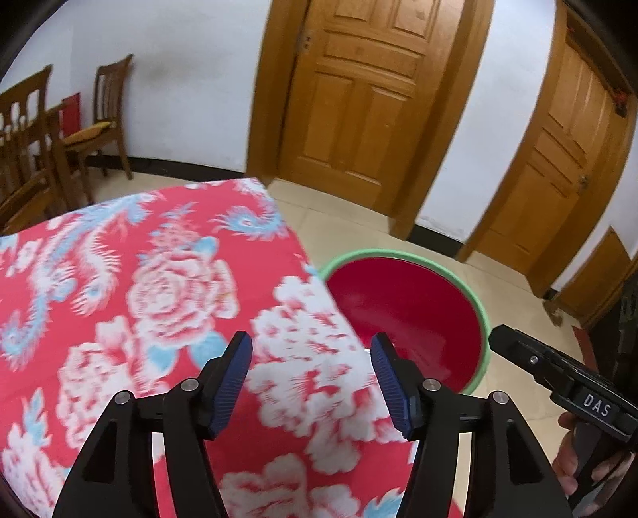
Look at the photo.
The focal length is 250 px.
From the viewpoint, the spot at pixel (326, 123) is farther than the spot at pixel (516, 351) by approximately 112.8 centimetres.
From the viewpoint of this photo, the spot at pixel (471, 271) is 131.7 centimetres away.
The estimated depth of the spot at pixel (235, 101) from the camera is 100.7 centimetres.
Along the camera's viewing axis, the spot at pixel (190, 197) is 32.1 centimetres out.
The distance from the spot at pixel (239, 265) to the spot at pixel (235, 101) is 120.8 centimetres.
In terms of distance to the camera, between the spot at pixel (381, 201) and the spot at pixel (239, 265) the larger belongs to the spot at pixel (381, 201).
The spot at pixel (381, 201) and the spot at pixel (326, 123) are 58.4 centimetres apart.
